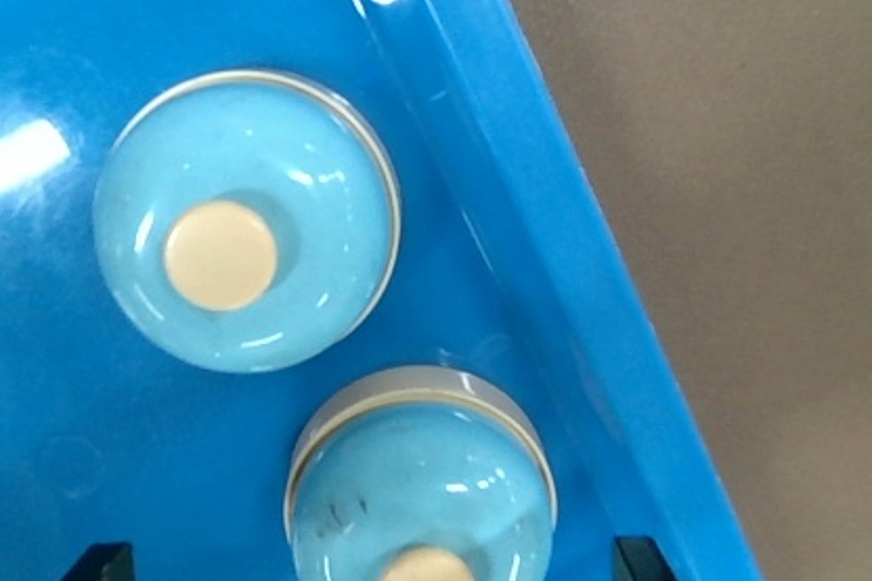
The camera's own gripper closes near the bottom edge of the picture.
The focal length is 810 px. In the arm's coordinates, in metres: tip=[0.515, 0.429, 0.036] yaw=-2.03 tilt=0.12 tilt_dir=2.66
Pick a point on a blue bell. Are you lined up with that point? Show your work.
Blue bell: at (422, 540)
Going straight down, the gripper lands at: (372, 554)
Gap right in the image ≈ 0.009 m
Gap up in the image ≈ 0.004 m
Image right, in the arm's axes = (cos(yaw), sin(yaw)) = (cos(-2.03), sin(-2.03)) = (-0.443, -0.896)
Image up, in the arm's axes = (-sin(yaw), cos(yaw)) = (0.896, -0.443)
Move = gap right × image right + gap up × image up = 0.009 × (-0.443, -0.896) + 0.004 × (0.896, -0.443) = (0.000, -0.010) m
Goal = tip + move = (0.515, 0.429) + (0.000, -0.010) = (0.515, 0.419) m
Distance to move = √(0.000² + (-0.010)²) = 0.010 m
Lined up (within 0.02 m)? 0.010 < 0.02, so yes
